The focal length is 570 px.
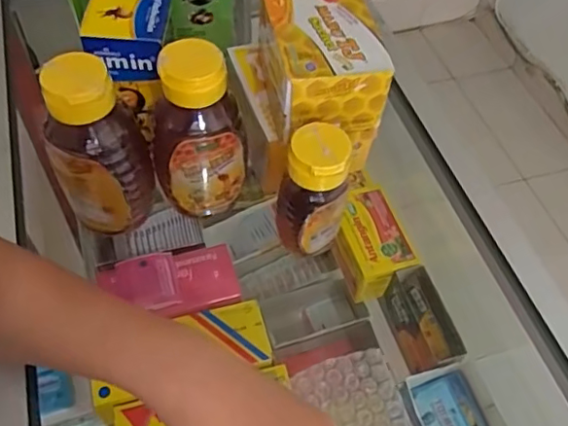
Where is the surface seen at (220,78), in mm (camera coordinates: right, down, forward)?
(-37, -79, 335)

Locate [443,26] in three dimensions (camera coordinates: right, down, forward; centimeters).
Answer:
(59.0, -68.7, 210.1)

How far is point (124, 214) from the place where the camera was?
0.391 m

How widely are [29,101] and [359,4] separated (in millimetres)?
447

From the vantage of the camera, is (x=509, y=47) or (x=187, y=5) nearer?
(x=187, y=5)

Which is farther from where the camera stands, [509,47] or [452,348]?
[509,47]

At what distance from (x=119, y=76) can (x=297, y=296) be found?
1.636 feet

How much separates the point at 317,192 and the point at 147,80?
0.480 ft

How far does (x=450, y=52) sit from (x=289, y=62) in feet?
6.182

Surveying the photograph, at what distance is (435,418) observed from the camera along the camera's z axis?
1.795 feet

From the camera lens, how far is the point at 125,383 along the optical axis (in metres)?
0.282

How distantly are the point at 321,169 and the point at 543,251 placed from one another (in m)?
1.688

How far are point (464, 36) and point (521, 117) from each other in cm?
37.8

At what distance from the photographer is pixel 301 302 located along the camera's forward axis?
82.6 cm

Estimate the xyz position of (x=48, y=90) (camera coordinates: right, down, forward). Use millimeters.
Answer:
(-131, -68, 315)

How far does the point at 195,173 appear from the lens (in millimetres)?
385

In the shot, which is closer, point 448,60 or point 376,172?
point 376,172

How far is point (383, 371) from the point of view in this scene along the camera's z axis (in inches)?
14.43

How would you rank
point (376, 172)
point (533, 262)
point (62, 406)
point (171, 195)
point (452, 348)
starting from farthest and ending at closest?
point (533, 262) > point (62, 406) > point (376, 172) > point (452, 348) > point (171, 195)

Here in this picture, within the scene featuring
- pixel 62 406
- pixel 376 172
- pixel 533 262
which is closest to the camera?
pixel 376 172

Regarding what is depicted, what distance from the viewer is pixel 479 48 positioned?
202.0 centimetres

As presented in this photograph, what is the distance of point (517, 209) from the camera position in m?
1.850

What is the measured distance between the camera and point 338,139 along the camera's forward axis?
339mm
